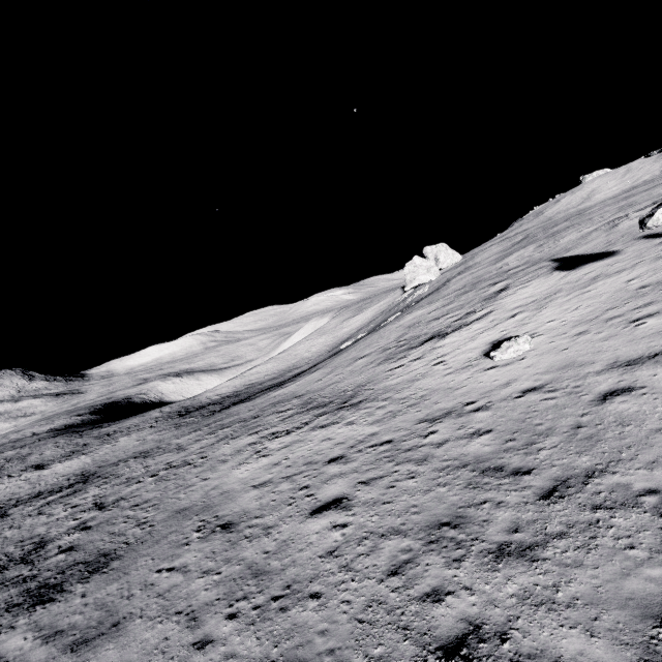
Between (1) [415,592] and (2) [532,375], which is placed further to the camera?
(2) [532,375]

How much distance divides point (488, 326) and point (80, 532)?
2656 centimetres

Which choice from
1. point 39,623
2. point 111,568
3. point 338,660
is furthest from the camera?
point 111,568

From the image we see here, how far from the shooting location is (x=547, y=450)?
9352 millimetres

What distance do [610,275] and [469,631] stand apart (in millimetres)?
20364

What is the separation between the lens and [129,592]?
1126cm

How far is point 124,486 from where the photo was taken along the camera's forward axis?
77.8ft

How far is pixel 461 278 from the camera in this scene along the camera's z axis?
42438 millimetres

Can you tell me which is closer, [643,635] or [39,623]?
[643,635]

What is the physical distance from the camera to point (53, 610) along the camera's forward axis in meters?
11.8

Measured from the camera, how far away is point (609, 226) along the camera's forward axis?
1133 inches

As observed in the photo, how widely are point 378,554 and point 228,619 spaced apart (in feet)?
13.7

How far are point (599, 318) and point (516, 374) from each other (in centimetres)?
511

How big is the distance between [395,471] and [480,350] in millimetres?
9789

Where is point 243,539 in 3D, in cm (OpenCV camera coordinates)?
(-307, 731, 1161)

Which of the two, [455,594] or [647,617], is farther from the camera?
[455,594]

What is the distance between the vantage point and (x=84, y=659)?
9.04 meters

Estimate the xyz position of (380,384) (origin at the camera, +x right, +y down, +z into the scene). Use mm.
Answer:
(3129, 3392, 21078)

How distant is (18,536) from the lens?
70.2 ft

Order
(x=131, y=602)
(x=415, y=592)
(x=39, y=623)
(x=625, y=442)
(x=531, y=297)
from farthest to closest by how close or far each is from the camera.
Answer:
(x=531, y=297), (x=39, y=623), (x=131, y=602), (x=625, y=442), (x=415, y=592)

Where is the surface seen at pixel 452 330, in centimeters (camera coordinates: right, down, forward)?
(876, -4, 2386)

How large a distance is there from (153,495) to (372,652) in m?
17.7

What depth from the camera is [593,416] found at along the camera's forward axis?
979 centimetres
